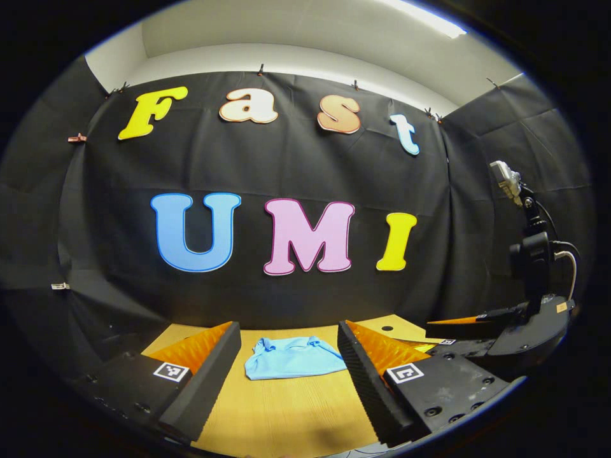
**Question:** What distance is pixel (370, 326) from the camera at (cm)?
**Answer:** 78.1 cm

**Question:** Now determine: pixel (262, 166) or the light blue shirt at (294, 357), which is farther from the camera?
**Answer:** pixel (262, 166)

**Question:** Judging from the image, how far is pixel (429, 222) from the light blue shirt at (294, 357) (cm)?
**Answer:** 87.1 cm

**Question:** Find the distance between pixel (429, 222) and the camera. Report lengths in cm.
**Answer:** 85.8 cm

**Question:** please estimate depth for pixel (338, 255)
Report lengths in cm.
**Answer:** 76.8 cm

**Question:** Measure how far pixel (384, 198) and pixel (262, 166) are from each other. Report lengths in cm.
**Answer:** 50.5 cm

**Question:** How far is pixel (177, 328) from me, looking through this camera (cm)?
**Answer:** 64.0 cm

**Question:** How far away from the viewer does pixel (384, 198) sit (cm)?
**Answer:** 80.6 cm

